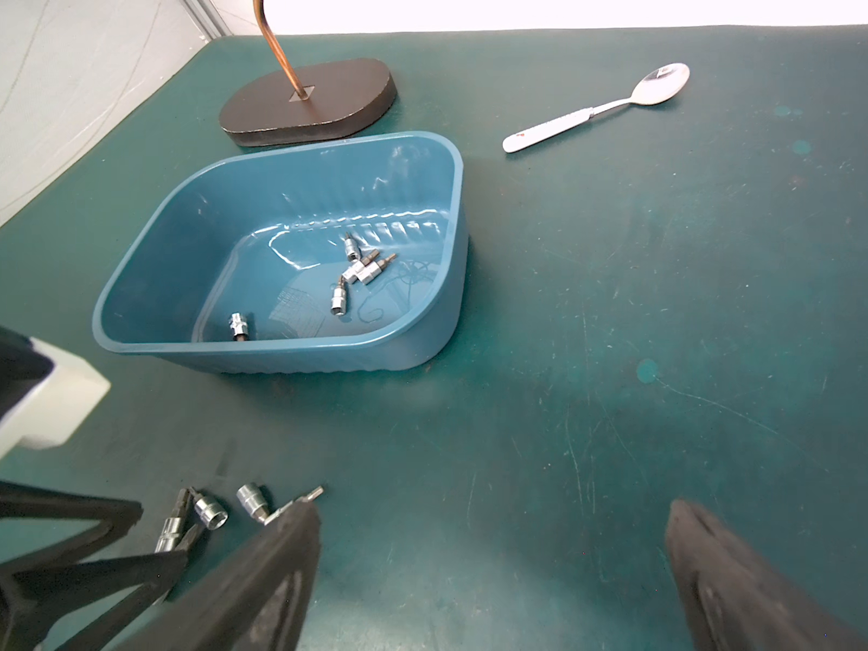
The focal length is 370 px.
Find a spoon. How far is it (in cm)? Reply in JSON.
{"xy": [662, 84], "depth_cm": 35.4}
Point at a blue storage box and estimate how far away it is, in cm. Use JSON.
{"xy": [238, 245], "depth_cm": 34.0}
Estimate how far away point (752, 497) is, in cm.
19.0
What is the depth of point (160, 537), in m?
0.224
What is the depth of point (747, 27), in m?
0.398
